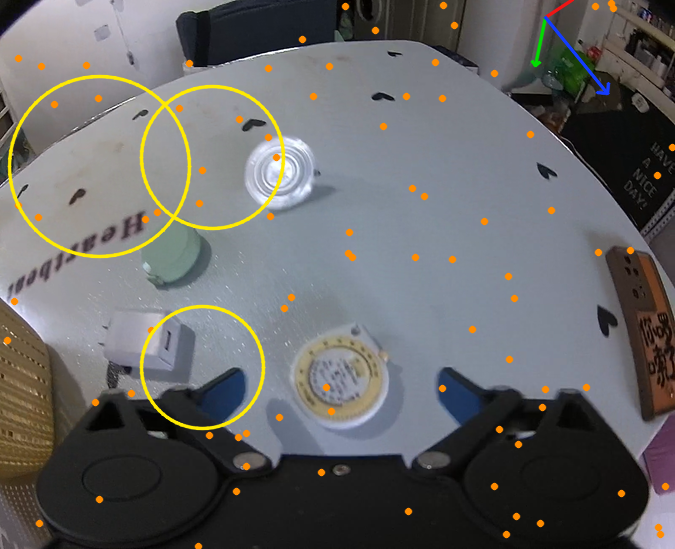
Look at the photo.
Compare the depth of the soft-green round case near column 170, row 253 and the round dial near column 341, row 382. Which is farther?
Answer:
The soft-green round case
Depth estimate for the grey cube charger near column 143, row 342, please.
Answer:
6.3 in
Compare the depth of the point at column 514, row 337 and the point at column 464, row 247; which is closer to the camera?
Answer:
The point at column 514, row 337
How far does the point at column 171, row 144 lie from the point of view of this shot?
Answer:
11.4 in
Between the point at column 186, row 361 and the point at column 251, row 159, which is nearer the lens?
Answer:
The point at column 186, row 361
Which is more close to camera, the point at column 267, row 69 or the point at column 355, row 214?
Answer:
The point at column 355, row 214
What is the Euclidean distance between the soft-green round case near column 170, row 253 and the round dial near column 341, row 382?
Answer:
5.8 in
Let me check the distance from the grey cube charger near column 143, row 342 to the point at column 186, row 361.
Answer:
1.2 in
